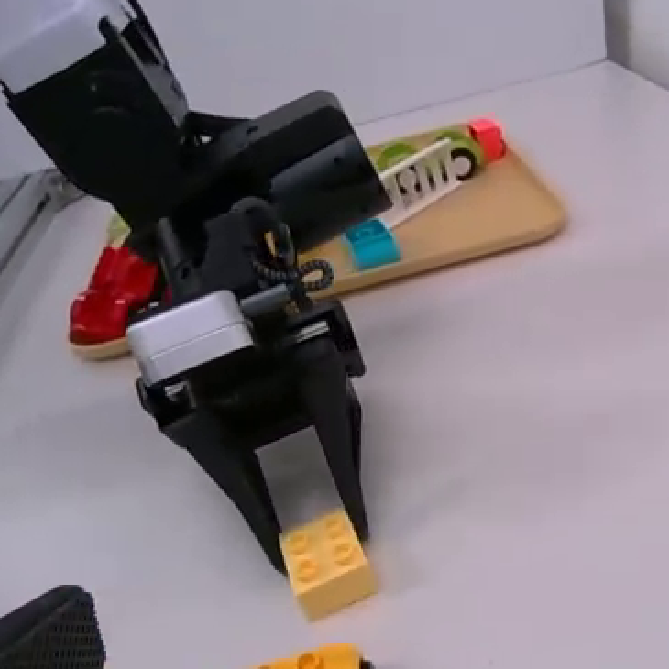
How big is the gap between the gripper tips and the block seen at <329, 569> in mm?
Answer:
Approx. 215 millimeters.
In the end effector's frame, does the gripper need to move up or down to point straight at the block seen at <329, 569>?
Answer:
Down.
